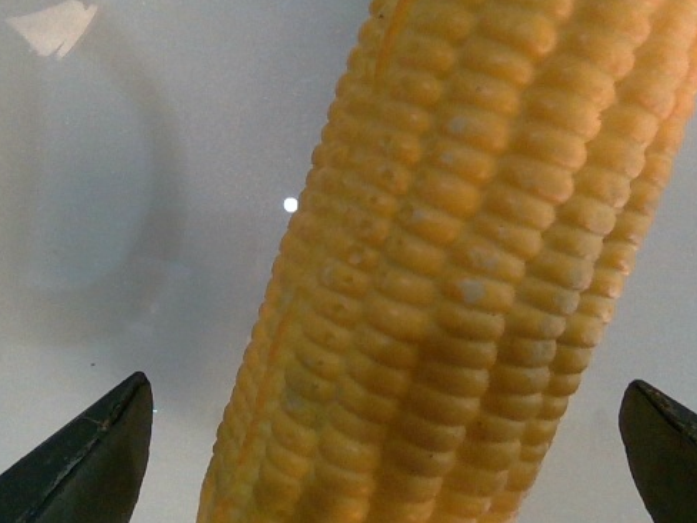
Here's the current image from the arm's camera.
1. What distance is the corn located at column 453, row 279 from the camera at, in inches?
2.6in.
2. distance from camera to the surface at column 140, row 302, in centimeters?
12.8cm.
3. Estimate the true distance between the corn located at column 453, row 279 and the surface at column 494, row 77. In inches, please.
0.9in.
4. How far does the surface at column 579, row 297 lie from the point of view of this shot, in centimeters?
6.9cm.
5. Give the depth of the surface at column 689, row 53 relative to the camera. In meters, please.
0.065m.
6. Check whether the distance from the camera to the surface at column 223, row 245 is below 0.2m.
Yes.
